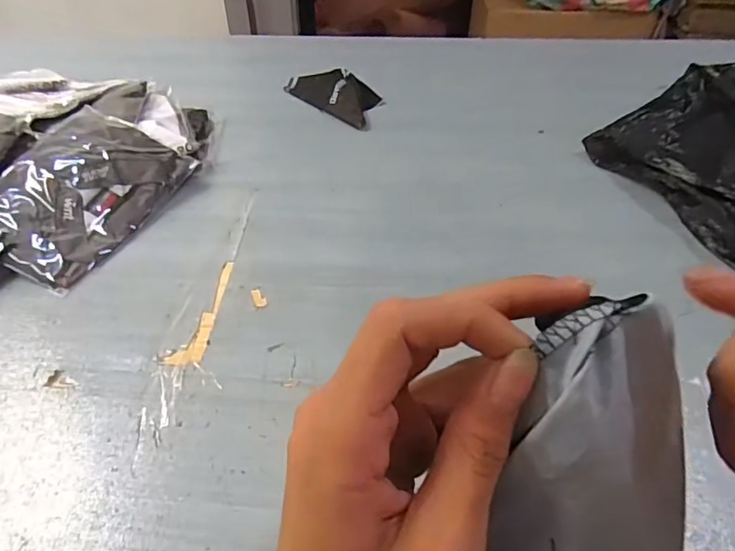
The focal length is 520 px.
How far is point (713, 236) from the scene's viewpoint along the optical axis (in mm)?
647

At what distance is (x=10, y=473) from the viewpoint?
1.417 feet

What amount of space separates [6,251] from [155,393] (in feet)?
0.937

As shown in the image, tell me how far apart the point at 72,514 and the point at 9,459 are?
8.7 centimetres

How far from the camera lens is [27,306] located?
1.867 ft

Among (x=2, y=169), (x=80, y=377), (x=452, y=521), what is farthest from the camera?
(x=2, y=169)

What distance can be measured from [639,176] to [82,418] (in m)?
0.747

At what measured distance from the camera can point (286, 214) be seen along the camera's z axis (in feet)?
2.315

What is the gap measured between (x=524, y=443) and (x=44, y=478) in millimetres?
444

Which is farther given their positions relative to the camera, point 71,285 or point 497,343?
point 71,285

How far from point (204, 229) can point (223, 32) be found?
108.9 cm

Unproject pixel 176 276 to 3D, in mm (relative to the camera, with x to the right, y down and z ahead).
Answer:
(-226, 1, 605)

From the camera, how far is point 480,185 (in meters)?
0.751

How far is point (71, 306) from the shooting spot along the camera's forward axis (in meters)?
0.576

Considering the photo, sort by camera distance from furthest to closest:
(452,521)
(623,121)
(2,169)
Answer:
(623,121) → (2,169) → (452,521)

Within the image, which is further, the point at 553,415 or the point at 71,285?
the point at 71,285

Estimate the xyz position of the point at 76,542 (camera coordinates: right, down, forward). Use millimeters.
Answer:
(-228, 209, 396)

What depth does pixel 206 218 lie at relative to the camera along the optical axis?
69.4 centimetres

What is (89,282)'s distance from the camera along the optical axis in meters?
0.605

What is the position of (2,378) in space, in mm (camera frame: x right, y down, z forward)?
(-362, 102, 502)

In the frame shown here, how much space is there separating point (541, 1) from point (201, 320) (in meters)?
1.996

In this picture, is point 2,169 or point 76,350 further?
point 2,169

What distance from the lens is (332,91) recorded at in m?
0.936
